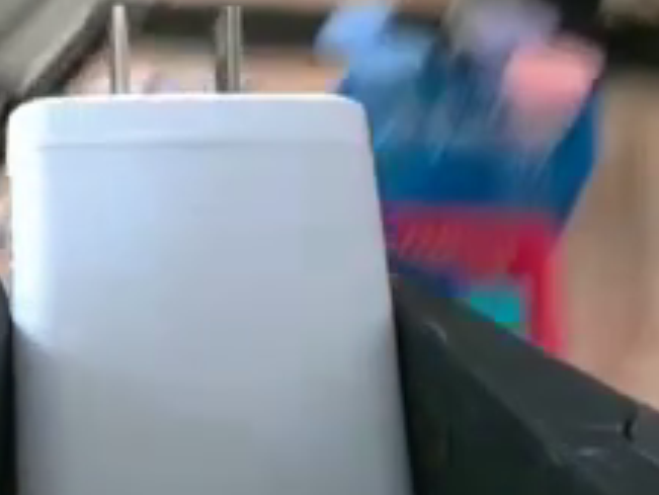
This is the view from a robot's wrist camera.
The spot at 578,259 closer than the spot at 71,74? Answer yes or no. Yes.
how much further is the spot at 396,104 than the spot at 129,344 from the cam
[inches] 19.1 in.
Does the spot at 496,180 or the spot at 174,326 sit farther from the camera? The spot at 496,180.
